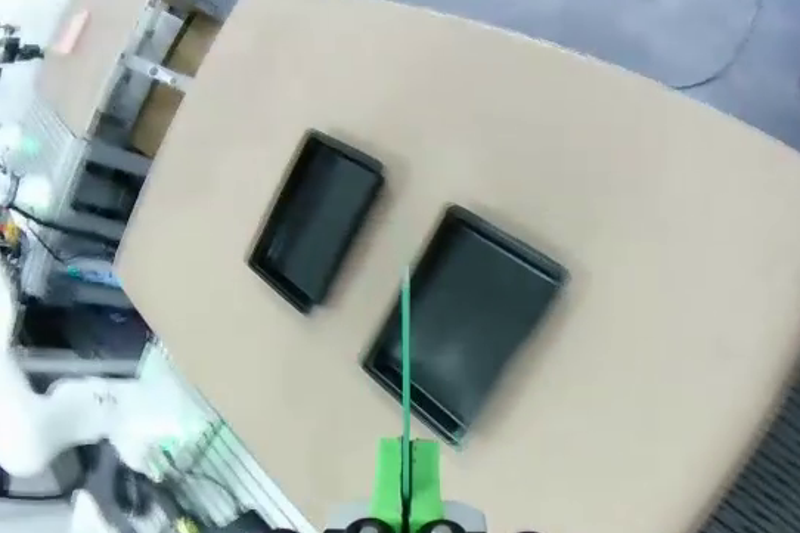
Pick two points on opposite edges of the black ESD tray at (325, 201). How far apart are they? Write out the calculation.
True span: about 18.8 cm
Edges: (277, 292), (350, 146)
Span in pixels = sqrt((350 - 277)^2 + (292 - 146)^2) = 163 px
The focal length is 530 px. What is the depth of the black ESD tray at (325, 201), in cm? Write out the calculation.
Depth = focal length * true span / span in pixels = 530 * 18.8 / 163 = 61.1 cm
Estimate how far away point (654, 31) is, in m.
1.20
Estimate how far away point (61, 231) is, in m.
1.59
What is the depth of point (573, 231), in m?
0.46
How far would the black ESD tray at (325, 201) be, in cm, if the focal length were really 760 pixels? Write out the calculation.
Depth = focal length * true span / span in pixels = 760 * 18.8 / 163 = 87.7 cm
